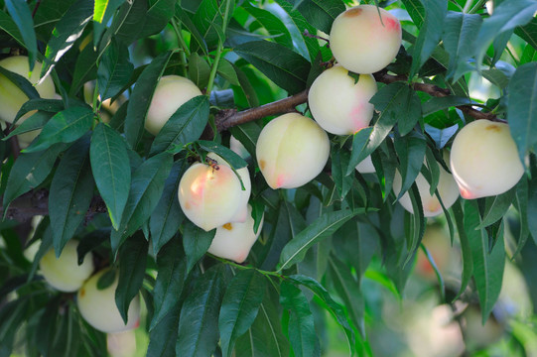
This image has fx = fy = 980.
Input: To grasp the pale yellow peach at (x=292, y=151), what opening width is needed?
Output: 0.069 metres
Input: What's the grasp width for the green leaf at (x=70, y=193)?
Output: 0.039 metres
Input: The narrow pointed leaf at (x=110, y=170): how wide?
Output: 0.031 metres
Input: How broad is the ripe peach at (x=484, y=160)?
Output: 0.067 metres
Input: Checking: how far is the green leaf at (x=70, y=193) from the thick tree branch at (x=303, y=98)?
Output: 0.246 metres
